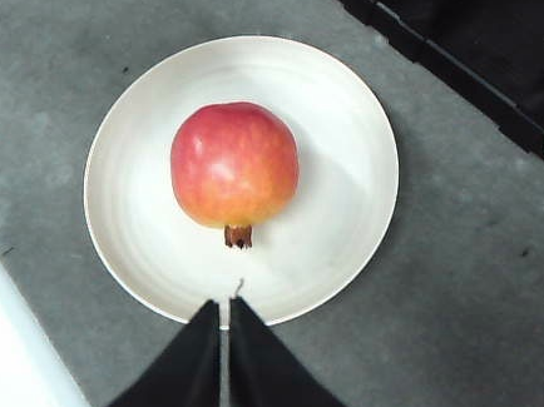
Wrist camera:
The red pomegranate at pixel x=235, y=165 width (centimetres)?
8
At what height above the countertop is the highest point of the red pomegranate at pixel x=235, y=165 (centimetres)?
8
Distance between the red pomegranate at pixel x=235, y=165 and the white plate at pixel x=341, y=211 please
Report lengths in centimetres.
9
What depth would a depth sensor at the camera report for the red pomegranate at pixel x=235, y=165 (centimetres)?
31
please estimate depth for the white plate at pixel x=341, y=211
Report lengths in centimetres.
36
